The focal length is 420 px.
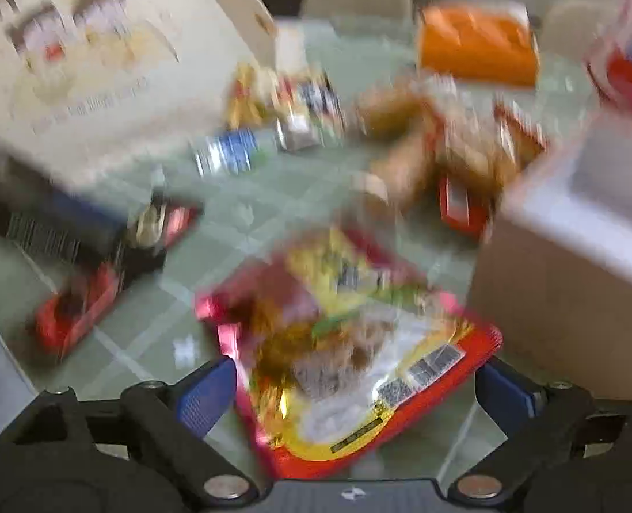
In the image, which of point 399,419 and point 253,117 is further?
point 253,117

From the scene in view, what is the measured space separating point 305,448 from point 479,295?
0.106m

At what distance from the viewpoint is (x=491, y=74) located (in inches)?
18.34

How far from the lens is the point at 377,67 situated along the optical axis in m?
0.519

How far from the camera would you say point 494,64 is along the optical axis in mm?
457

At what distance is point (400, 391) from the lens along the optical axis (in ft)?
0.424

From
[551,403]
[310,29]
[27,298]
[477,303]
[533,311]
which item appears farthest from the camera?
[310,29]

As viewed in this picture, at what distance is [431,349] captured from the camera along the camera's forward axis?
132 mm

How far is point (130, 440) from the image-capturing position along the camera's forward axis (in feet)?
0.266

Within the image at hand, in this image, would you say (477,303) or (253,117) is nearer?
(477,303)

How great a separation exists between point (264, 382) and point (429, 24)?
1.541 ft

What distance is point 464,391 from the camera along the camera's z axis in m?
0.171

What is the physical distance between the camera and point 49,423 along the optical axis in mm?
75

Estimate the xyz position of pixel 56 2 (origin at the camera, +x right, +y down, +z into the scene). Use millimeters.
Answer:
(-262, -247, 308)

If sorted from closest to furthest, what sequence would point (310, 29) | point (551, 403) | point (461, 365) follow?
point (551, 403)
point (461, 365)
point (310, 29)

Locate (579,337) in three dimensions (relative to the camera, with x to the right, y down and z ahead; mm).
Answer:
(110, 34, 154)

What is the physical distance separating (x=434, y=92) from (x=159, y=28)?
0.269 m

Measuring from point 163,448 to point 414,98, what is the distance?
0.315 meters

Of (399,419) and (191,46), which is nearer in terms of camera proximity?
(399,419)

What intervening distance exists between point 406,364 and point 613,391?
4.23 inches

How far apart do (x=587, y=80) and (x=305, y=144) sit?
0.477m

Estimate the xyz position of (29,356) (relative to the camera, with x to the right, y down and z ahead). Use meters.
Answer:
(-0.163, 0.055, 0.197)

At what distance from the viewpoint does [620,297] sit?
0.132 m
